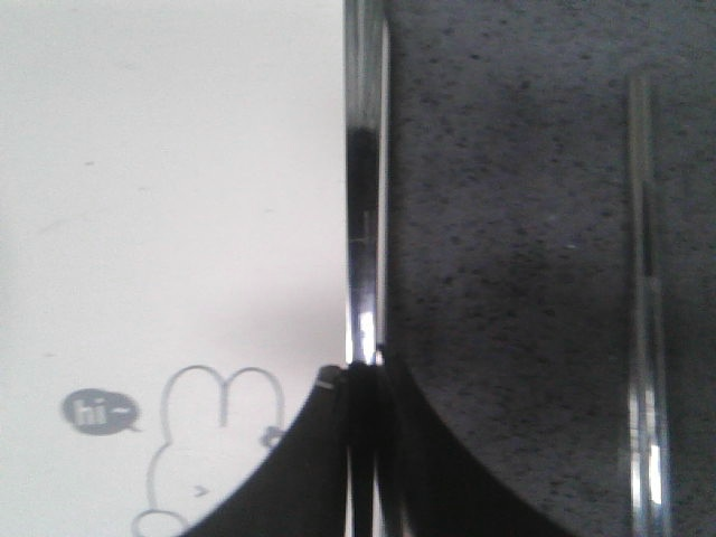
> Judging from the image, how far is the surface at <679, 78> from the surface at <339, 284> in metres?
0.147 m.
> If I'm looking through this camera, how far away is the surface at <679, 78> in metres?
0.205 m.
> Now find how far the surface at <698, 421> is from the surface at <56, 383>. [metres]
0.243 m.
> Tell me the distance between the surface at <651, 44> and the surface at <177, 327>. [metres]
0.210 m.
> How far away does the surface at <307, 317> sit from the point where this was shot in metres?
0.213 m.
